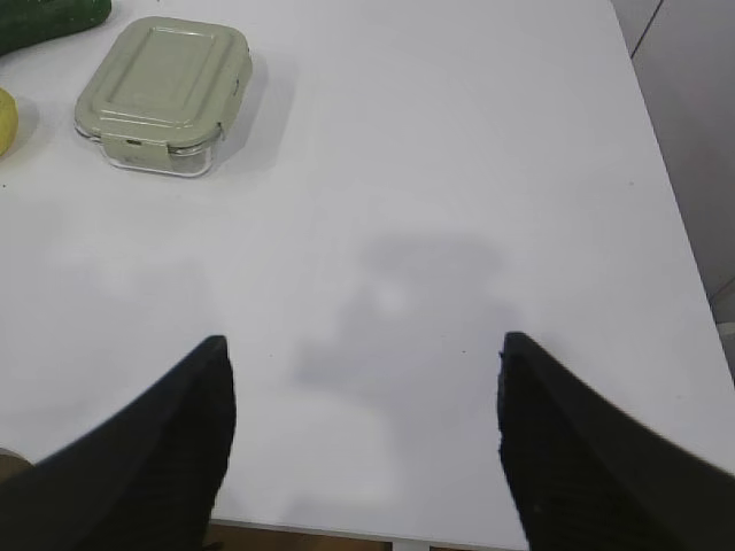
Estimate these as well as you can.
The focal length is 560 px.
Camera distance of the surface at column 439, row 210, in centimetres? Digits only.

44.2

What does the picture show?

A mostly empty white table seen between two dark gripper fingers, with a lidded container, part of a yellow object and part of a long dark green object at the upper left.

Give me the range from the camera to the lemon at column 6, row 119. Measure in centimetres. Digits only.

41.7

Work out how far the cucumber at column 51, row 20 is from the camera's viewpoint. Measure in centimetres. Digits only.

50.6

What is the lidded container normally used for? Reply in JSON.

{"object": "lidded container", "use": "storing or carrying food"}

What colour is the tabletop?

The tabletop is white.

